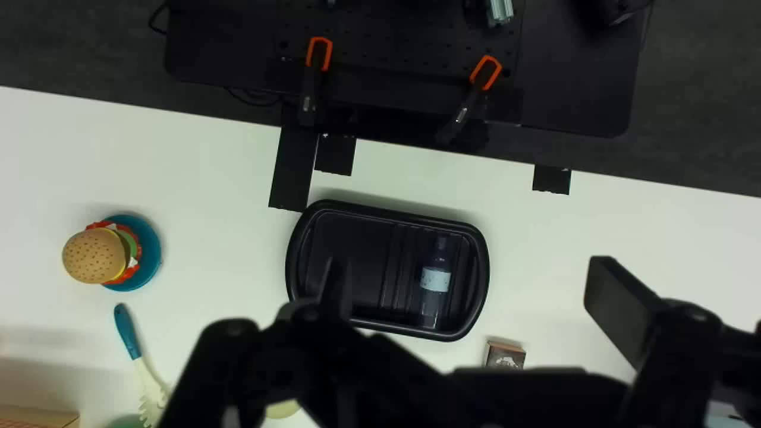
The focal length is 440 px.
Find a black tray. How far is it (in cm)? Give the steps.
Pixel: (381, 238)
Edge pixels: (287, 253), (487, 288)
Apparent size = sqrt((487 - 287)**2 + (288 - 253)**2) = 203 px
Actual size ~ 25.9 cm
Distance = focal length * actual size / apparent size = 440 * 25.9 / 203 = 56.1 cm
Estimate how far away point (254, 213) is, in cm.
58.4
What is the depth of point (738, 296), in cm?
58.9
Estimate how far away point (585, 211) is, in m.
0.582
